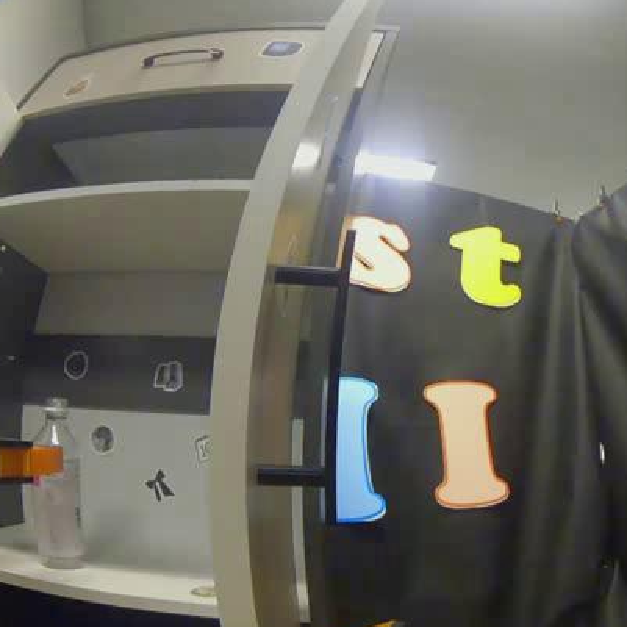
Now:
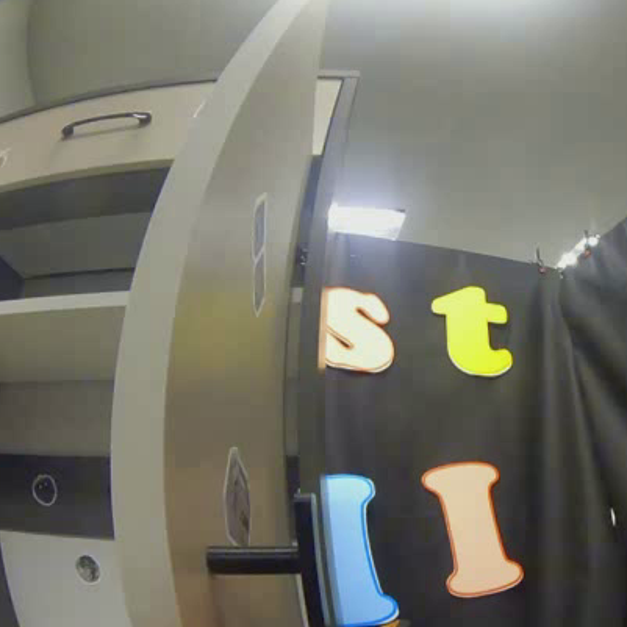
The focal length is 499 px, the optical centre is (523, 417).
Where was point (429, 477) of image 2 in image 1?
[430, 391]
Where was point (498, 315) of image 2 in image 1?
[511, 254]
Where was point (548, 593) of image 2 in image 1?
[530, 514]
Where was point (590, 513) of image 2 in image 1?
[579, 440]
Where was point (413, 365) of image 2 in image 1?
[427, 290]
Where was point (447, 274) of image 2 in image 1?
[468, 214]
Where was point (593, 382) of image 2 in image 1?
[594, 322]
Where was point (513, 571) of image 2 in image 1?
[500, 488]
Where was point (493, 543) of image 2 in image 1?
[483, 459]
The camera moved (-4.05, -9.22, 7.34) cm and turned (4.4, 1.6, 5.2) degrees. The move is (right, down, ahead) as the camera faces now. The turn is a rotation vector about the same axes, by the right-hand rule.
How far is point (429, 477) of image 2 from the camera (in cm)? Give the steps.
In image 1: (430, 391)
Lens distortion: too large to triangulate
Depth ~ 93.0 cm
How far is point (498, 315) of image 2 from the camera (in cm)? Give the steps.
In image 1: (511, 254)
Lens distortion: too large to triangulate
Depth ~ 115.0 cm
